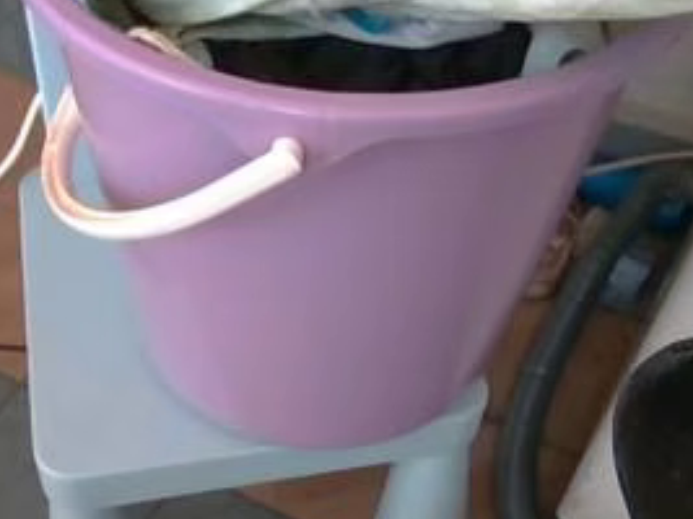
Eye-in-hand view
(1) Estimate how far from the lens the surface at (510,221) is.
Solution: Estimated at 45.5 centimeters.
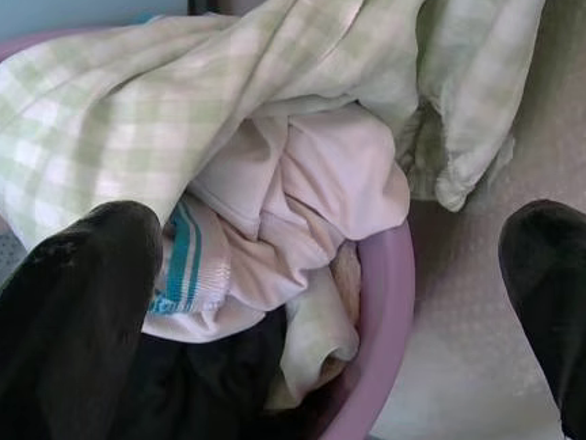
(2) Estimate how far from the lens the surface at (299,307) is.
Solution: Estimated at 28.9 centimeters.
